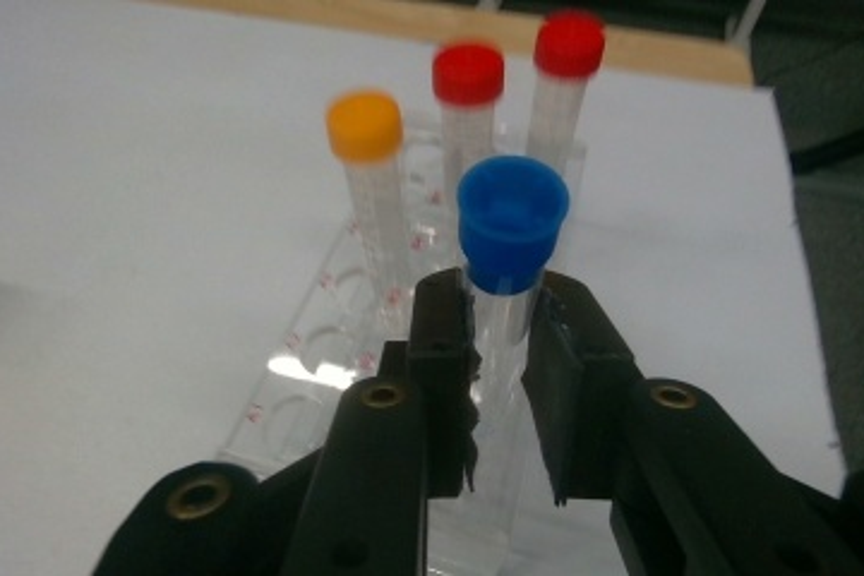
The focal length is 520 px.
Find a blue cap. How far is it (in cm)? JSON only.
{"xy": [512, 190], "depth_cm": 6.4}
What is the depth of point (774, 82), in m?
1.452
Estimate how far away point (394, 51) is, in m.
0.382
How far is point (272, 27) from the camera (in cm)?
40.2
